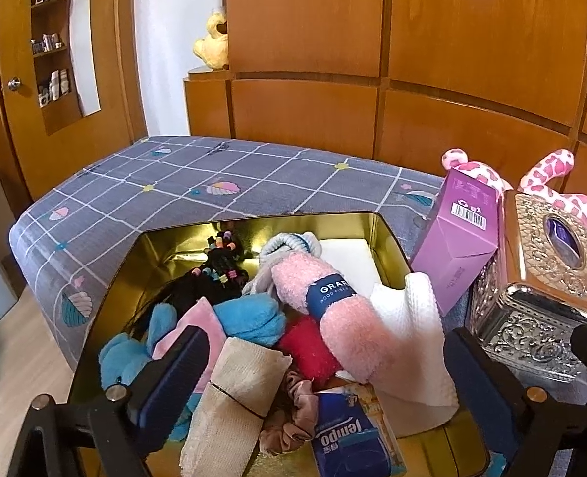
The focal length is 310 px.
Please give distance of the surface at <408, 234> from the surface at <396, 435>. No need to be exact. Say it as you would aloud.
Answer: twenty-six centimetres
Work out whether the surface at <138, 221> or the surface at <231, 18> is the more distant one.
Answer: the surface at <231, 18>
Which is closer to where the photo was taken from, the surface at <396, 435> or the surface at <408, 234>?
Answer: the surface at <396, 435>
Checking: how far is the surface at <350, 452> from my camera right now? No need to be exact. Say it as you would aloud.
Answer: fifteen centimetres
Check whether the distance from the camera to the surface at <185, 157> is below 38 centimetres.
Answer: no
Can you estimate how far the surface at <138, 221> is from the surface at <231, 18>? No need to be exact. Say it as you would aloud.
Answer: fifty-three centimetres
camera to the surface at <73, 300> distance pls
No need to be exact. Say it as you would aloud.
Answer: thirty-one centimetres
